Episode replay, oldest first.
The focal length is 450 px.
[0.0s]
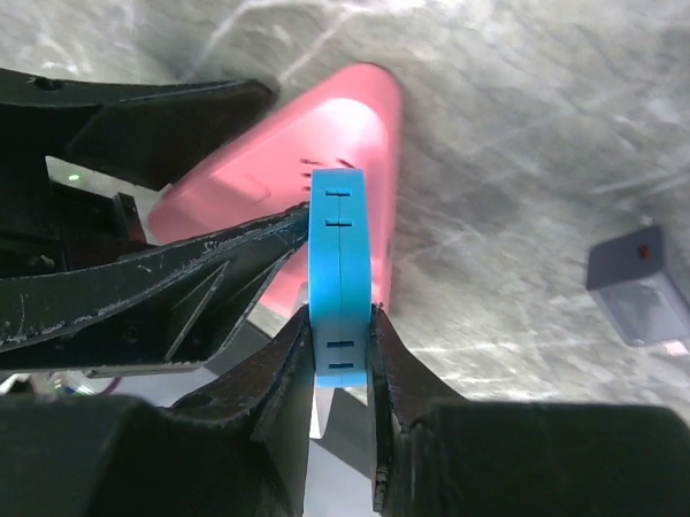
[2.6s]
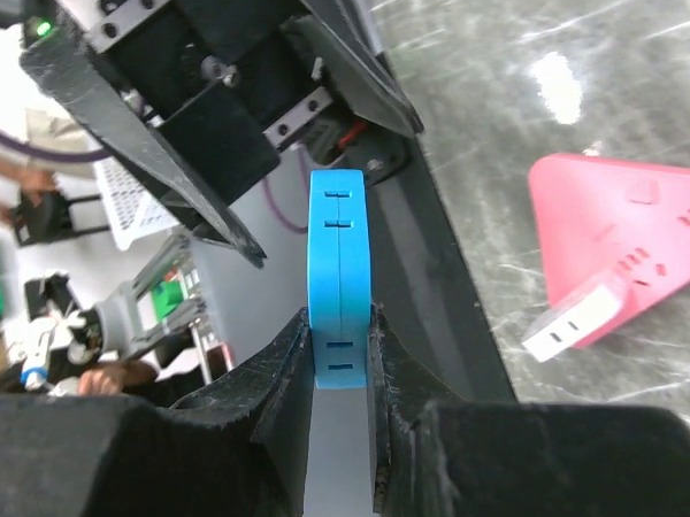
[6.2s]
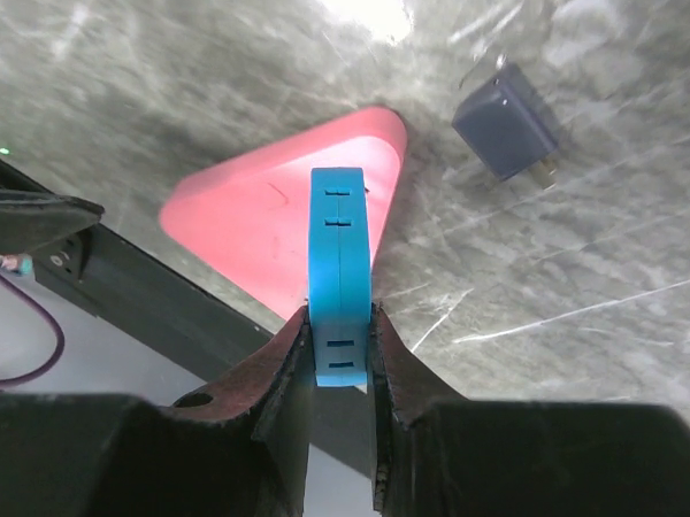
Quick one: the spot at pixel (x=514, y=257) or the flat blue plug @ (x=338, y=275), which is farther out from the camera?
the spot at pixel (x=514, y=257)
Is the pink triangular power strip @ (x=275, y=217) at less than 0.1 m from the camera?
nope
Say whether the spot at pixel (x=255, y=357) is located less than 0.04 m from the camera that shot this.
nope
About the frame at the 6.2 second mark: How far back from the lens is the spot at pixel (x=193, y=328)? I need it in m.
0.387 m
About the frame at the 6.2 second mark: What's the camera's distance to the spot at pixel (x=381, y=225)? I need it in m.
0.222 m
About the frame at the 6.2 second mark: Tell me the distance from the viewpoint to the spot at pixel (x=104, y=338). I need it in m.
0.458 m
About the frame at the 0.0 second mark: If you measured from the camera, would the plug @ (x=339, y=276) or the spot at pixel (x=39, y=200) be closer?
the plug @ (x=339, y=276)
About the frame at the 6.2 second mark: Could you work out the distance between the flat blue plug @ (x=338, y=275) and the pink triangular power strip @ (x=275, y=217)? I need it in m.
0.117 m
